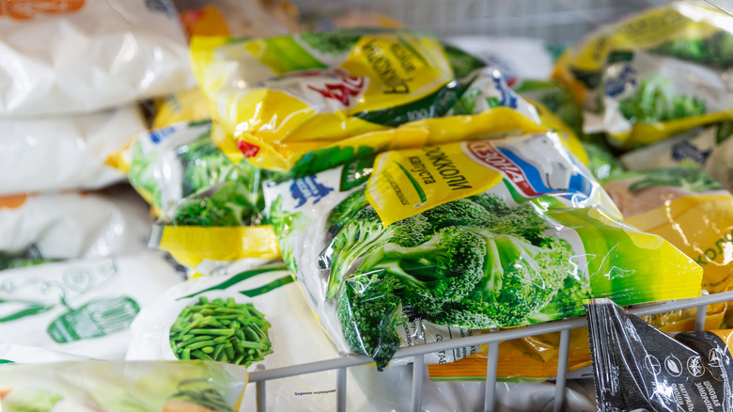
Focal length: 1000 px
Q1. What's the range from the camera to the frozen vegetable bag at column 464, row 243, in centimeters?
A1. Approximately 53.6 cm.

